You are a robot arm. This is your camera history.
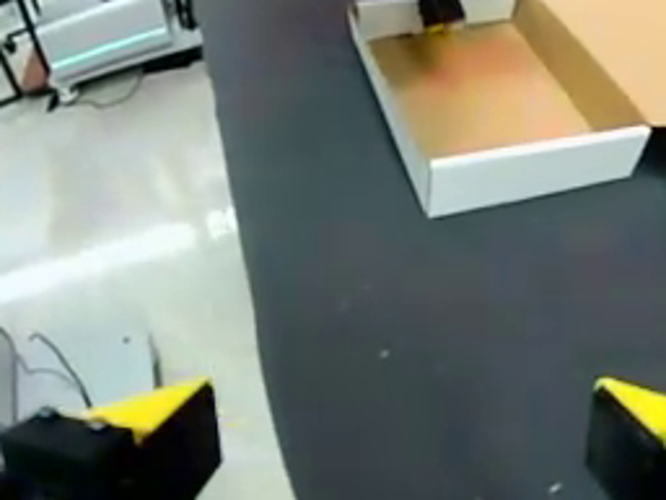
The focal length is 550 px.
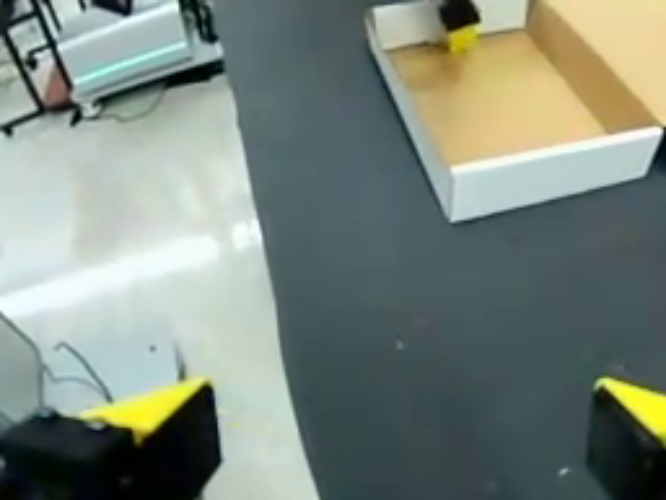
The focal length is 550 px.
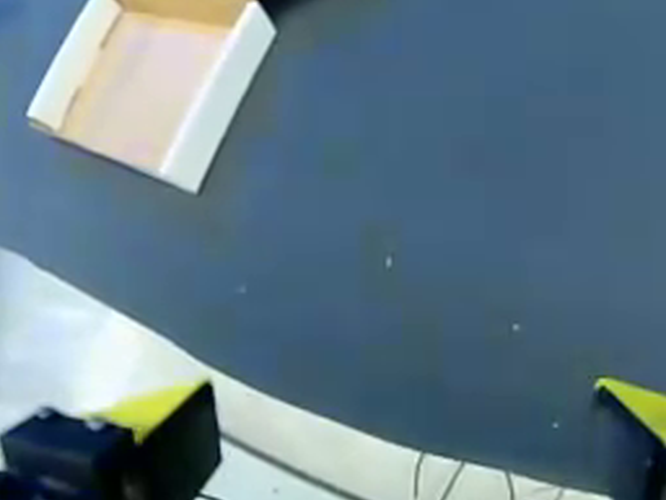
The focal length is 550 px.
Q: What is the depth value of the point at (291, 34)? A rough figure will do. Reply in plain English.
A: The scene depth at the point at (291, 34) is 39 cm.
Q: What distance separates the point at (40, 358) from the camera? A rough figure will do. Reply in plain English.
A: From the lens, the point at (40, 358) is about 143 cm away.
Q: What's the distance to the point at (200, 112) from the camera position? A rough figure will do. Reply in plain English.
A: The depth of the point at (200, 112) is 36 cm.
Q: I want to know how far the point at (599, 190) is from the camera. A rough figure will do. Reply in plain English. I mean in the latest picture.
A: The estimated depth of the point at (599, 190) from the camera is 29 cm.
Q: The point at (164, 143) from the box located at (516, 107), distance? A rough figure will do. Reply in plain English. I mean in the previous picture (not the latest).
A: The Euclidean distance from the point at (164, 143) to the box located at (516, 107) measures 142 cm.
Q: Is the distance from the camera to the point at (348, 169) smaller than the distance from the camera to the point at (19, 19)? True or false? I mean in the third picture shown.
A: True
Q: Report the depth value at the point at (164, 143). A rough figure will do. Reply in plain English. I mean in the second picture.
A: The z-distance from the camera to the point at (164, 143) is 161 cm.
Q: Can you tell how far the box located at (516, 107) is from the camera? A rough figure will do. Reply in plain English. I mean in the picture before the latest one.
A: Measured from the camera, the box located at (516, 107) is 37 cm away.
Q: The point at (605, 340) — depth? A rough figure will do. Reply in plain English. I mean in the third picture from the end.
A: The camera is separated from the point at (605, 340) by 25 cm.
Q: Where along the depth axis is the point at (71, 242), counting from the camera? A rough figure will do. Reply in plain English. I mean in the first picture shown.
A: The point at (71, 242) lies at roughly 131 cm from the camera.
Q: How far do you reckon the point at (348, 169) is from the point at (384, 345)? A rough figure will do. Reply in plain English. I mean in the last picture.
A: The distance of the point at (348, 169) from the point at (384, 345) is about 12 cm.
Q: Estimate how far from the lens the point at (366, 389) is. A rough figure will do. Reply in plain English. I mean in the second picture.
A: The point at (366, 389) sits 26 cm from the camera.
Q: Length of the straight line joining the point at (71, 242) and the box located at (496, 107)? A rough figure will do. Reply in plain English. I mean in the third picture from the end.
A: Straight-line distance, the point at (71, 242) to the box located at (496, 107): 125 cm.
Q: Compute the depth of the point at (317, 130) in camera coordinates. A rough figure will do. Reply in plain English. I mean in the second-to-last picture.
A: The z-distance from the camera to the point at (317, 130) is 38 cm.
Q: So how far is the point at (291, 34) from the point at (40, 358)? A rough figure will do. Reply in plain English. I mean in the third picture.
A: Between the point at (291, 34) and the point at (40, 358), the distance is 142 cm.
